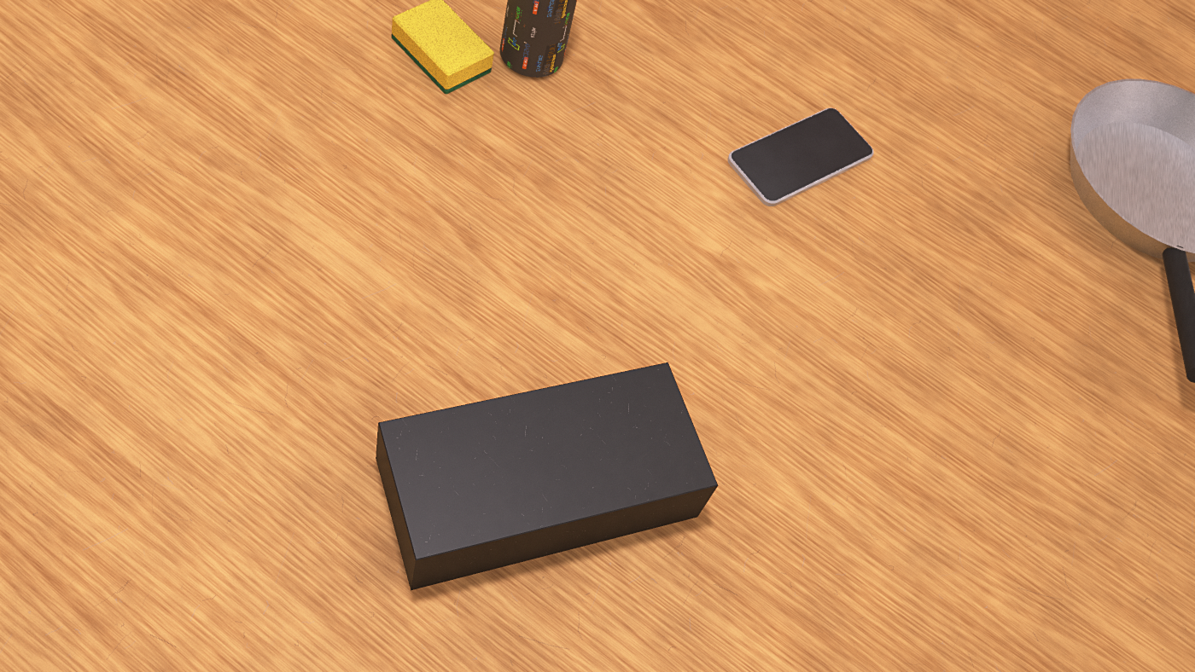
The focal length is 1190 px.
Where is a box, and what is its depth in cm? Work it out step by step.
Pixel: (540, 472)
Endpoints: (389, 507), (695, 429)
Apparent span = √((695 − 389)² + (507 − 429)²) = 316 px
True span ≈ 24.9 cm
Depth = focal length × true span ÷ apparent span = 1190 × 24.9 ÷ 316 = 93.8 cm
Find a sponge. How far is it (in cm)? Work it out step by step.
Pixel: (442, 45)
Endpoints: (409, 10), (475, 79)
Apparent span = √((475 − 409)² + (79 − 10)²) = 95 px
True span ≈ 9.8 cm
Depth = focal length × true span ÷ apparent span = 1190 × 9.8 ÷ 95 = 122.8 cm
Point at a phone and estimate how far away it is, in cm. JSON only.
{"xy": [800, 156], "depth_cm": 121.9}
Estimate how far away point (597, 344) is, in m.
1.06
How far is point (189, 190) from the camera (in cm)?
106.9
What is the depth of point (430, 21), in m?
1.19
